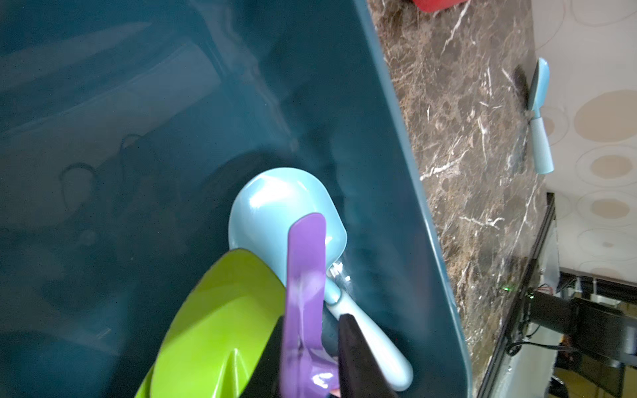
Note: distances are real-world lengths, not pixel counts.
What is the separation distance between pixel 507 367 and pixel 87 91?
0.684 meters

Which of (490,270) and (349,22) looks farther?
(490,270)

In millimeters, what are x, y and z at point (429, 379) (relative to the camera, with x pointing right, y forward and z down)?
(90, 177, 134)

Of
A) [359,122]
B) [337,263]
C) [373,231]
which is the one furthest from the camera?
[337,263]

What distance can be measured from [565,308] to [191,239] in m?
0.641

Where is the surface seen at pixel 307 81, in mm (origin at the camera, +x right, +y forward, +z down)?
(-4, 113, -56)

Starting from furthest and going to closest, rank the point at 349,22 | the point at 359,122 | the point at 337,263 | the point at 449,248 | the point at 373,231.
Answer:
the point at 449,248 > the point at 337,263 > the point at 373,231 > the point at 359,122 > the point at 349,22

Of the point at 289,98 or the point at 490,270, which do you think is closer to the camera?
the point at 289,98

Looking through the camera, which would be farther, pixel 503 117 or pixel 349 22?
pixel 503 117

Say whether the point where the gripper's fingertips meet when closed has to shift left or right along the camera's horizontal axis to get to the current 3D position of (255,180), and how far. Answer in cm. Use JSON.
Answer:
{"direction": "left", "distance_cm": 3.2}

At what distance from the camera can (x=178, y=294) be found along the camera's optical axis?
0.113m

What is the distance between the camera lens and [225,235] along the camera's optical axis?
0.124 meters

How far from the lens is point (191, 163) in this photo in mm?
113

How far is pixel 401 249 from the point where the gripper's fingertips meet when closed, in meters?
0.072

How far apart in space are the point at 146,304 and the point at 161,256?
0.071 feet

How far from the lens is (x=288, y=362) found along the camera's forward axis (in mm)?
71

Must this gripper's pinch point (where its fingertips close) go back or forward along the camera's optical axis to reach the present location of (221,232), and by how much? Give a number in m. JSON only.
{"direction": "forward", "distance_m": 0.028}

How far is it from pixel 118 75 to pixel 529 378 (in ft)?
2.921

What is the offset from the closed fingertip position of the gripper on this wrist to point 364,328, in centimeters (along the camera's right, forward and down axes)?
(3.5, 6.9, 3.9)

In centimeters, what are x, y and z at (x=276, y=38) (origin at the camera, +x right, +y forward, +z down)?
(-1.9, 10.9, -7.4)

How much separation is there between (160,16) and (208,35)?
0.066 feet

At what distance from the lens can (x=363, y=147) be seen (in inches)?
4.54

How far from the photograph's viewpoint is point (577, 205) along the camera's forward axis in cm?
59.1

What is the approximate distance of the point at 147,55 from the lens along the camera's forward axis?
0.328 ft

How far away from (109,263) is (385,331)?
19.3 cm

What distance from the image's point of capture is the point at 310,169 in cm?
14.2

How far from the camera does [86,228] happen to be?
9.3 cm
